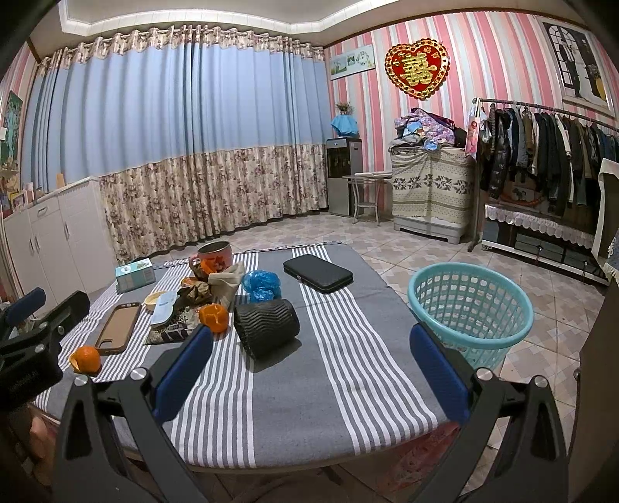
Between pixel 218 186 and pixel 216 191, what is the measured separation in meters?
0.056

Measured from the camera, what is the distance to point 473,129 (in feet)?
4.558

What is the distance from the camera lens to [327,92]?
2.870 metres

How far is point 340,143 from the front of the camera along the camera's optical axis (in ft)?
9.038

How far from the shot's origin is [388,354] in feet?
0.894

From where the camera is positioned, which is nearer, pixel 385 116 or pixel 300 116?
pixel 385 116

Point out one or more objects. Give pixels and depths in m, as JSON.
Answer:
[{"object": "black ribbed paper cup", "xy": [267, 325], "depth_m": 0.279}, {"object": "blue plastic bag", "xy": [262, 284], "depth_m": 0.409}, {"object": "orange peel", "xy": [213, 317], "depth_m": 0.322}, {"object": "teal basket", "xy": [470, 310], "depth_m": 0.440}]

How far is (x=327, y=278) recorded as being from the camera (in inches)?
17.96

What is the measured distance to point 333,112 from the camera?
297.0cm

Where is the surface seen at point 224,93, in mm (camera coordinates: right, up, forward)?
(-950, 1783, 2089)

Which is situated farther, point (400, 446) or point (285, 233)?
point (285, 233)

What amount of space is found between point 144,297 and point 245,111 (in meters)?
2.577

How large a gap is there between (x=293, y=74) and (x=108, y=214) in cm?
274.7

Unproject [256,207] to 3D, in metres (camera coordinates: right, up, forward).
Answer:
(-0.648, 0.554, 2.779)

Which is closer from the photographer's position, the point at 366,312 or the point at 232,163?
the point at 366,312

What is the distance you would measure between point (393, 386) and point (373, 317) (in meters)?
0.139

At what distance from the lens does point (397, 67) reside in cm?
203.0

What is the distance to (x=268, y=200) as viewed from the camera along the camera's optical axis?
2846 mm
